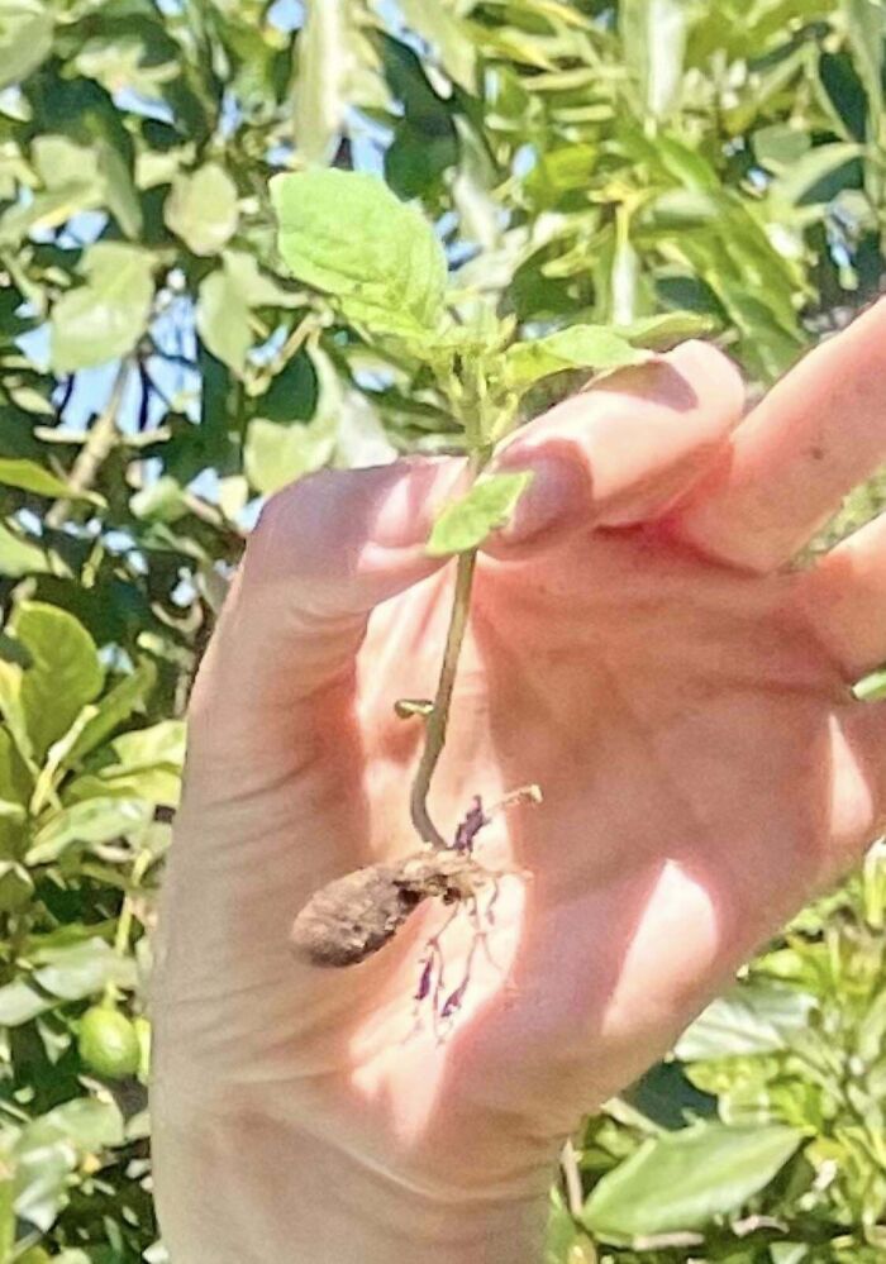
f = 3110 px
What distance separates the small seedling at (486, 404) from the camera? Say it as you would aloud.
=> four hundred twenty-four millimetres
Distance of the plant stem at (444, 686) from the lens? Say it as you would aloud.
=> four hundred thirty-five millimetres
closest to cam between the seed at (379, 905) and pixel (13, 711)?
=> the seed at (379, 905)
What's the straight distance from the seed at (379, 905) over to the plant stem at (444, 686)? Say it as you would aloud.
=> thirty-seven millimetres
